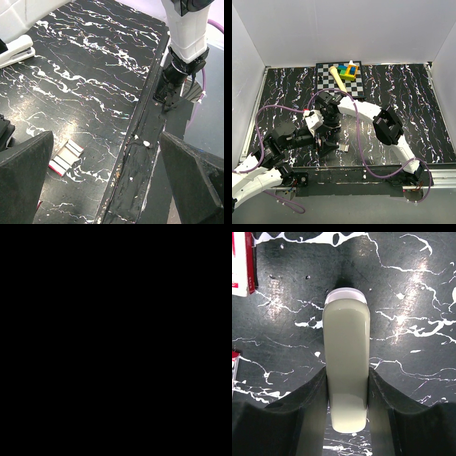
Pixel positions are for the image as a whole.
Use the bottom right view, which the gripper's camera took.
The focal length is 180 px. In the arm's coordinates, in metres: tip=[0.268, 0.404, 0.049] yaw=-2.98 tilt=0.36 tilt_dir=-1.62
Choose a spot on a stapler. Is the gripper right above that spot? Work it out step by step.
Stapler: at (345, 372)
Where the gripper would land: (347, 370)
Offset right in the image ≈ -0.003 m
Offset up in the image ≈ 0.017 m
Image right, in the arm's axes = (cos(yaw), sin(yaw)) = (cos(-2.98), sin(-2.98)) = (-0.987, -0.161)
Image up, in the arm's axes = (-sin(yaw), cos(yaw)) = (0.161, -0.987)
Move = offset right * image right + offset up * image up = -0.003 * (-0.987, -0.161) + 0.017 * (0.161, -0.987) = (0.006, -0.016) m
Target = tip + move = (0.268, 0.404) + (0.006, -0.016) = (0.274, 0.388) m
Distance to move = sqrt(0.006^2 + (-0.016)^2) = 0.017 m
Lined up (within 0.02 m)? 0.017 < 0.02, so yes
